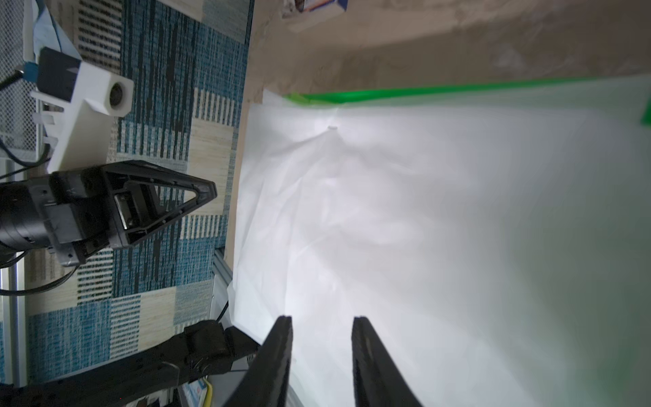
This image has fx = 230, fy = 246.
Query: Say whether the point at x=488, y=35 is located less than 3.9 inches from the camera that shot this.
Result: No.
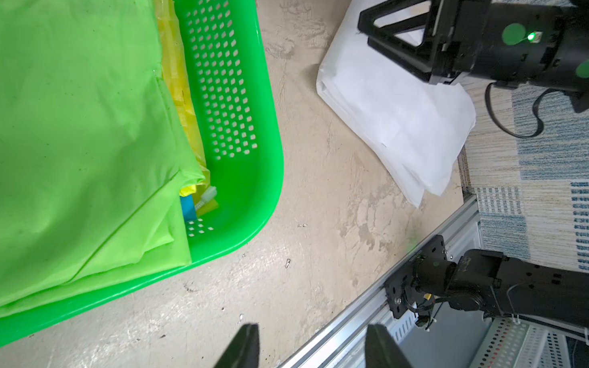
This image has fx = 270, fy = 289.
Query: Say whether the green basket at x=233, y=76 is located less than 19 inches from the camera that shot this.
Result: Yes.
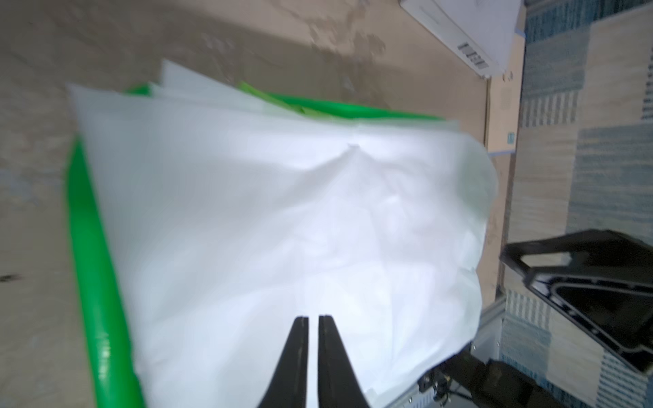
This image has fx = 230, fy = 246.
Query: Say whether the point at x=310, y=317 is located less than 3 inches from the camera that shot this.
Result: No.
